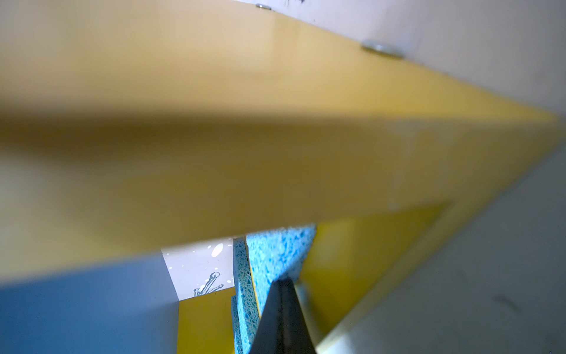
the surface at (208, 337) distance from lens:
38.8 cm.
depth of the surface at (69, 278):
13.6 cm.
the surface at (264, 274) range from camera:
10.0 cm.
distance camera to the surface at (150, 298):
27.4 cm.
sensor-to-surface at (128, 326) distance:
21.2 cm.
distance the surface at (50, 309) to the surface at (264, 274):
13.4 cm.
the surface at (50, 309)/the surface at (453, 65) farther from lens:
The surface at (50, 309).
